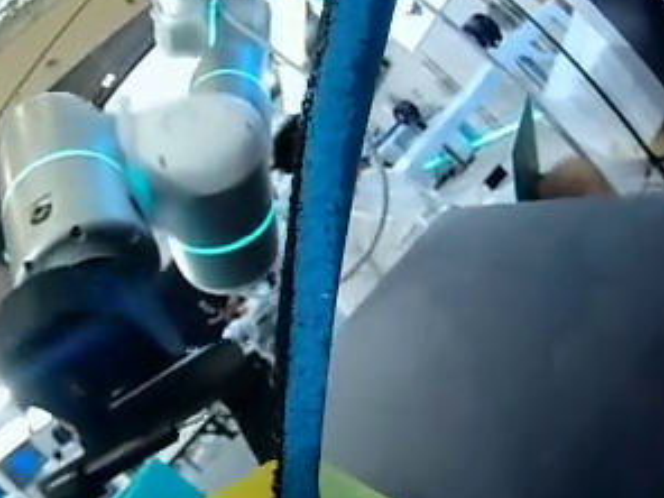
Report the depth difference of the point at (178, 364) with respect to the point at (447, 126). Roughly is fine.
about -195 cm
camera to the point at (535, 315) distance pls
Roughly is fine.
about 38 cm
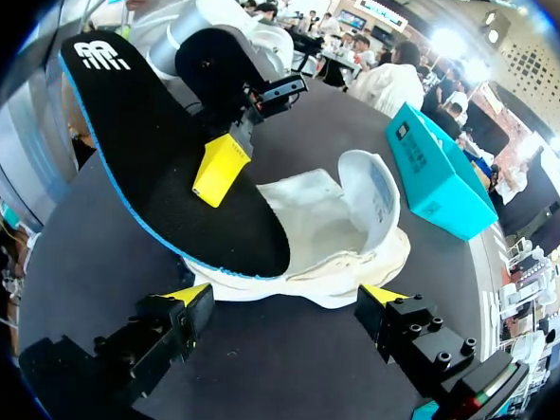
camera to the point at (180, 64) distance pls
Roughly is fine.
about 13 cm
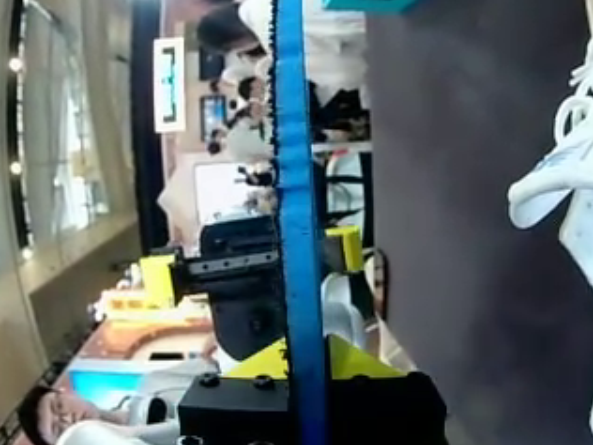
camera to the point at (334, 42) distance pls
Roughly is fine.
about 106 cm
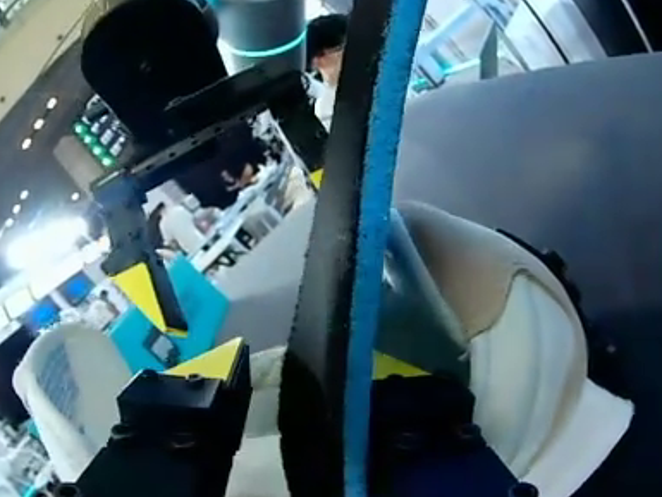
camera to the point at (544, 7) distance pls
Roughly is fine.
about 128 cm
